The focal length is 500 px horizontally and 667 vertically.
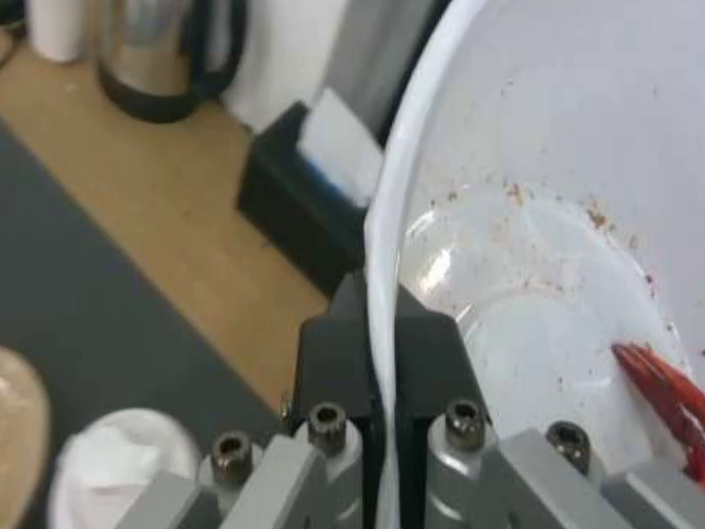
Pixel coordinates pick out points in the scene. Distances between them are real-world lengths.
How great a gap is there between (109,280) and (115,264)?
0.063 ft

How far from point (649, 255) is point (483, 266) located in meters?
0.07

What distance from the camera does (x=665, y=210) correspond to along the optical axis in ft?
0.64

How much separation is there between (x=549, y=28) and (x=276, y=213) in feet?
1.75

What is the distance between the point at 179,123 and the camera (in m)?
0.74

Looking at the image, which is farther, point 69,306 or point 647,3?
point 69,306

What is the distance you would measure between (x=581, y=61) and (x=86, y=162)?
639mm

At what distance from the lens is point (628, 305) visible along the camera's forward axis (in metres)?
0.20

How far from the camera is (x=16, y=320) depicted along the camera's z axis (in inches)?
20.02

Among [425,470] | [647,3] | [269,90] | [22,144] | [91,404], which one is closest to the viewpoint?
[425,470]

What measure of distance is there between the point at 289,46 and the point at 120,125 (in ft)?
0.84

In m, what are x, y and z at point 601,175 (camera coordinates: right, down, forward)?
(0.096, -0.026, 0.195)

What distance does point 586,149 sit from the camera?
0.624 feet

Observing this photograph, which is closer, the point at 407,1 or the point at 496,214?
the point at 496,214

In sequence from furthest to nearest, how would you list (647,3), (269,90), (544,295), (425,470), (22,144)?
(269,90) > (22,144) > (544,295) > (647,3) > (425,470)

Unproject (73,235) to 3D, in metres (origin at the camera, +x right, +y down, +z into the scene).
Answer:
(-0.338, -0.026, 0.582)

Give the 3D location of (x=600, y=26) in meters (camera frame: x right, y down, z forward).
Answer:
(0.082, -0.059, 0.167)

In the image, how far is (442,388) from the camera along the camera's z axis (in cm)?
10.0

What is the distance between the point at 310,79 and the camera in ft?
2.32

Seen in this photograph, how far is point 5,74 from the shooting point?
65.3 centimetres

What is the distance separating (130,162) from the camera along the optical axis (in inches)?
26.35

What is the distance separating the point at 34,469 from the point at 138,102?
42.7 centimetres

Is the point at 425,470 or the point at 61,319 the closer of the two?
the point at 425,470
